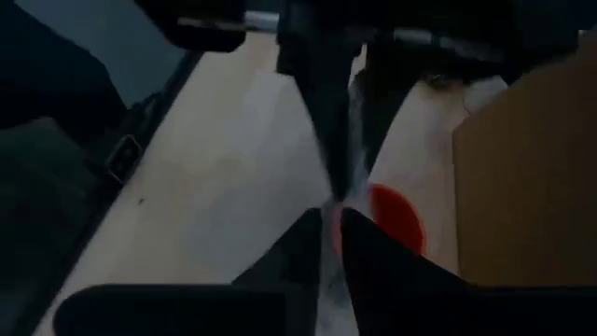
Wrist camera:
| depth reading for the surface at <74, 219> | 31.3 cm. |
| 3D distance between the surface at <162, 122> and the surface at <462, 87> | 48.6 cm. |
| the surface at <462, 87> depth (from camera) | 52.3 cm. |
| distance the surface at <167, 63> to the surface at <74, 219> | 22.8 cm. |
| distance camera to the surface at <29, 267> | 29.1 cm. |
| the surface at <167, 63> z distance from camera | 41.3 cm. |
